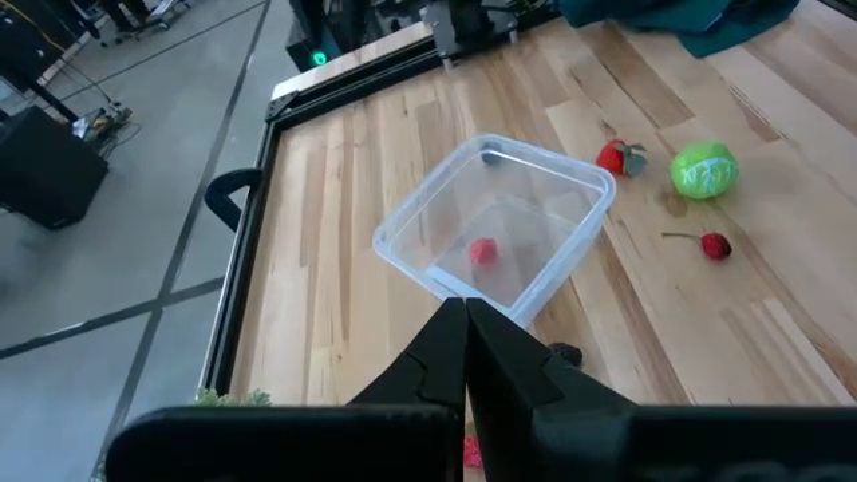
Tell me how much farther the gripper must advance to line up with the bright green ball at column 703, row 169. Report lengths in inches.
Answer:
10.3 in
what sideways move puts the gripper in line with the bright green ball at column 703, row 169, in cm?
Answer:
21.4 cm to the right
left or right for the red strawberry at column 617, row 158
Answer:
right
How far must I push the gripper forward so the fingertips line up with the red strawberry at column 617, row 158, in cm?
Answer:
33.1 cm
